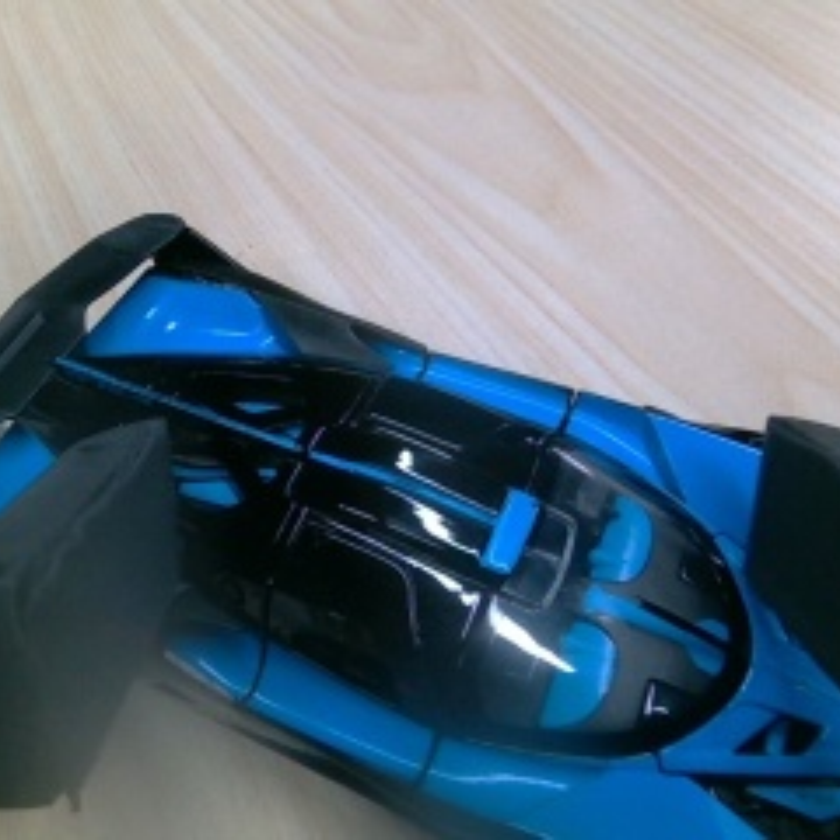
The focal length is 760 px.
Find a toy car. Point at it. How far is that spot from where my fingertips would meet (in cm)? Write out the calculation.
Where the fingertips would meet: pixel (458, 463), depth ≈ 11.2 cm
Toy car: pixel (467, 607), depth ≈ 9.3 cm
Ahead = object depth - fingertip depth = 9.3 - 11.2 = -1.9 cm
Right of the fingertips ≈ 0.0 cm
Down from the fingertips ≈ 1.6 cm
Total distance = sqrt(ahead^2 + right^2 + down^2) = sqrt((-1.9)^2 + 0.0^2 + 1.6^2) = 2.5 cm
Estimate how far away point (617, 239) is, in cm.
16.9
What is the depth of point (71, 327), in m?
0.126
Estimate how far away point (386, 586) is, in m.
0.094
